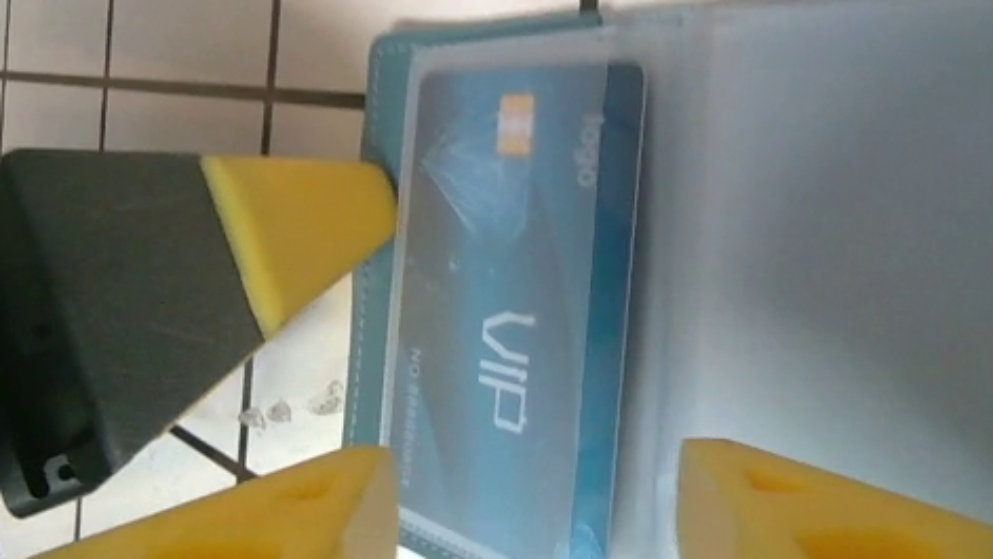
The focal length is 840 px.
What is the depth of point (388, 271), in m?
0.175
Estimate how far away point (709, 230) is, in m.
0.133
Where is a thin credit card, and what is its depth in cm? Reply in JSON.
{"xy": [521, 169], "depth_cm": 14.8}
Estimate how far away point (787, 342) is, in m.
0.124
